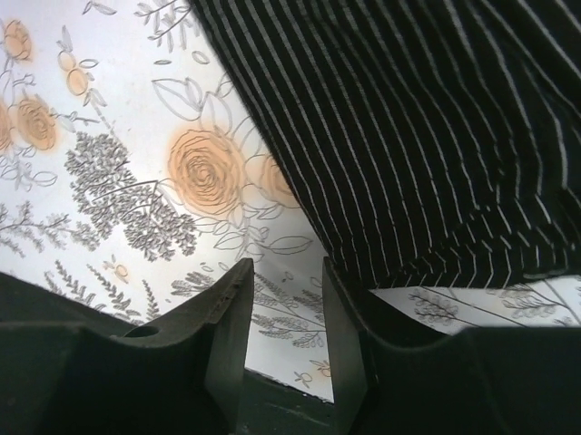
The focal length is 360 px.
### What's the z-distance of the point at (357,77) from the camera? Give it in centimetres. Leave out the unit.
12.1

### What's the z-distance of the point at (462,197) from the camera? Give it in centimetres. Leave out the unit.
12.1

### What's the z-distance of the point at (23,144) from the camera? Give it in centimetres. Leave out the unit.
19.8

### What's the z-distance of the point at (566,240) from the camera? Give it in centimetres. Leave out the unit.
11.3

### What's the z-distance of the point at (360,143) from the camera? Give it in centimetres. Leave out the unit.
12.8

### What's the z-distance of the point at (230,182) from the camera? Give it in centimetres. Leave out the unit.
15.6

